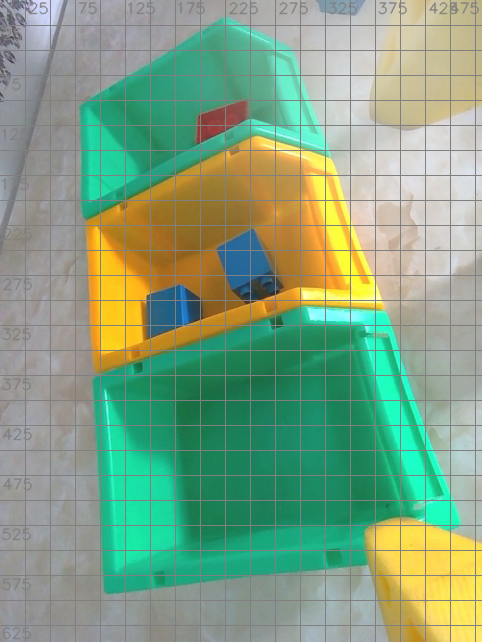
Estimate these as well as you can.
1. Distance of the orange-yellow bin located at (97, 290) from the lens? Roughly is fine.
266 mm.
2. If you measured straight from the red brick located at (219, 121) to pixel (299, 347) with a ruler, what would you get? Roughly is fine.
223 mm.
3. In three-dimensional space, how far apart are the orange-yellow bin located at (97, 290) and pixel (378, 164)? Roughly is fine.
227 mm.
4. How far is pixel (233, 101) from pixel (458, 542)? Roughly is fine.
363 mm.
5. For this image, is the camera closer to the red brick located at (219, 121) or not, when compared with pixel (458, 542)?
Nope.
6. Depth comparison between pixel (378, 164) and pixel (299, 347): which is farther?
Pixel (378, 164).
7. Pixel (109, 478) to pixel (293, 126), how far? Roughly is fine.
261 mm.
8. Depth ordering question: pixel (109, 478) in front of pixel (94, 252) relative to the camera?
Yep.
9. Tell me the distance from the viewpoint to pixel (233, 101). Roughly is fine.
346 mm.
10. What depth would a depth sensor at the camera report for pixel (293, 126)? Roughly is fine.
279 mm.
